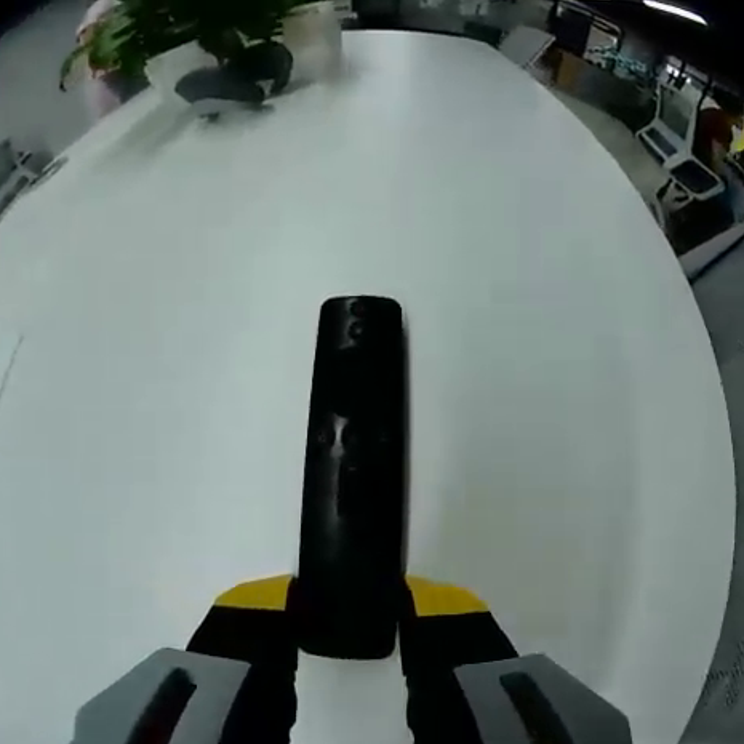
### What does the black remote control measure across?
1.4 inches.

